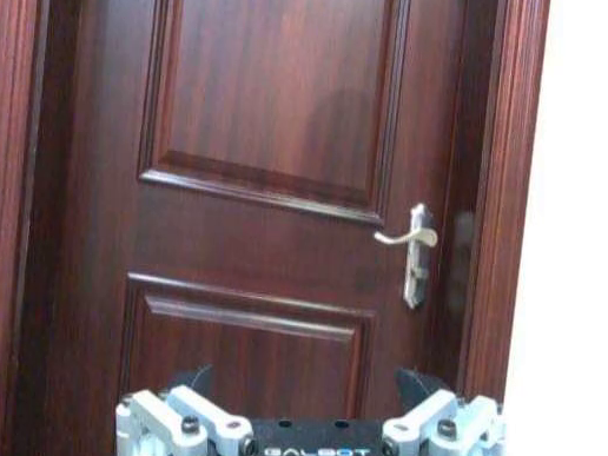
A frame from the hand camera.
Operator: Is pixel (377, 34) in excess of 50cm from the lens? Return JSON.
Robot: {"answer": true}
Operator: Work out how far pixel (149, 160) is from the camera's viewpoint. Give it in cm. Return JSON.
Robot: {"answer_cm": 63.9}
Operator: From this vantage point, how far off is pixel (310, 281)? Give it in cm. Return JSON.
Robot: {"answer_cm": 68.3}
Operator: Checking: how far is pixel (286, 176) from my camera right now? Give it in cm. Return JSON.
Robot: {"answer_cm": 68.1}
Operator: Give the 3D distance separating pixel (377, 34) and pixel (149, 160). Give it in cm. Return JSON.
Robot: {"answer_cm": 44.2}
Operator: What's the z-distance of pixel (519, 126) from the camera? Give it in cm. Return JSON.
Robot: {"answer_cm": 62.9}
